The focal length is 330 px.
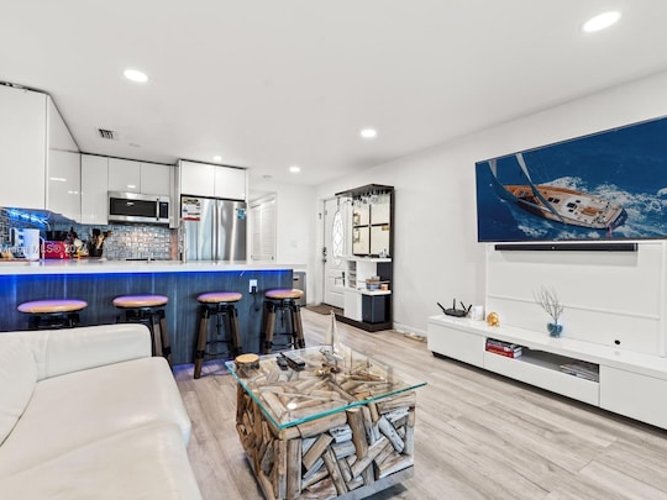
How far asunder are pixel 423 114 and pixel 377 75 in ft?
2.90

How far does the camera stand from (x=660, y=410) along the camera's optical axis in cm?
214

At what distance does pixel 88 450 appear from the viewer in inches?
44.0

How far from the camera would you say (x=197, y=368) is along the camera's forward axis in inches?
113

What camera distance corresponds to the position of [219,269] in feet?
9.95

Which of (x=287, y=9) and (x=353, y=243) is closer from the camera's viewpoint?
(x=287, y=9)

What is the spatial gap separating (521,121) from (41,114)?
4343mm

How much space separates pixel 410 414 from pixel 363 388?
0.93 feet

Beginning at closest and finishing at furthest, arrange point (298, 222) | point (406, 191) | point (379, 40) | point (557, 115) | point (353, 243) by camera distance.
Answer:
point (379, 40) < point (557, 115) < point (406, 191) < point (353, 243) < point (298, 222)

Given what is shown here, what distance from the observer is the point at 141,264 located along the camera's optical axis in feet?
8.96

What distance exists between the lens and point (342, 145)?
13.6ft

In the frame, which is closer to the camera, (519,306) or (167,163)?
(519,306)

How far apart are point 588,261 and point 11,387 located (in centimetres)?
377

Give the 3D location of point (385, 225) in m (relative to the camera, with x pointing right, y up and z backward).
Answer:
(0.77, 0.37, -4.95)

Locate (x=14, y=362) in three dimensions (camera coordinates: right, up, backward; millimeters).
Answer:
(-1464, -515, -1489)

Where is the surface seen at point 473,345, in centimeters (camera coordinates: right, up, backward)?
(133, -90, -319)

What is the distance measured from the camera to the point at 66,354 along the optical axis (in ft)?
5.85

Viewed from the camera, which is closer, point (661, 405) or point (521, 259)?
point (661, 405)

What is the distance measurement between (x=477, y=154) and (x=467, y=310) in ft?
5.63

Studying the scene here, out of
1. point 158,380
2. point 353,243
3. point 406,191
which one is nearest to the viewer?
point 158,380

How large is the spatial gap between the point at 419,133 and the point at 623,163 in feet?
6.02

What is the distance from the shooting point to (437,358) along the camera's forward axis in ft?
11.6

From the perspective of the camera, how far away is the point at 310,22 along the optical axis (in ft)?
6.34
